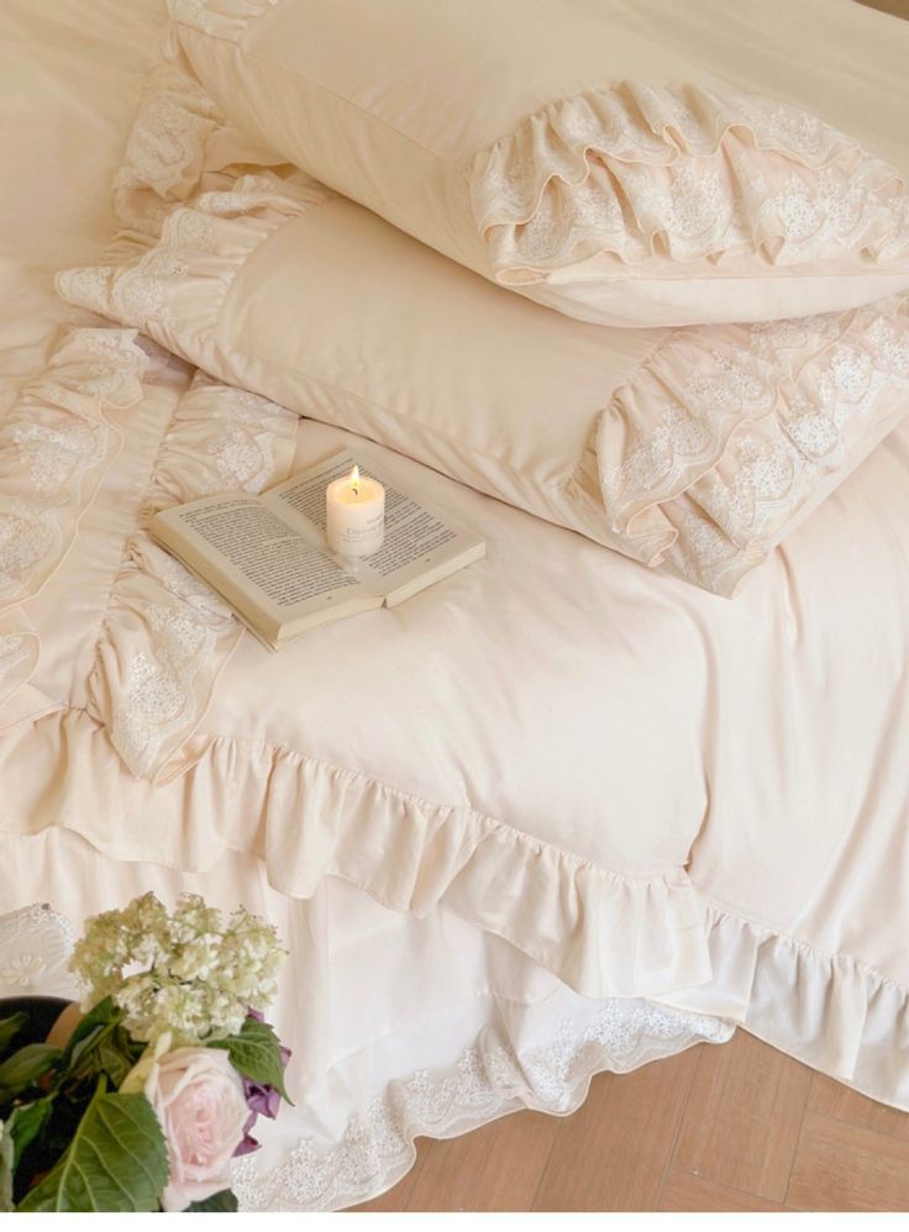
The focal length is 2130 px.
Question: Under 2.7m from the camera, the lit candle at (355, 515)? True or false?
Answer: true

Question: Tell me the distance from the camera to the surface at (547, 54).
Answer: Roughly 1.68m.

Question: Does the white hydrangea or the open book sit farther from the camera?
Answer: The open book is more distant.

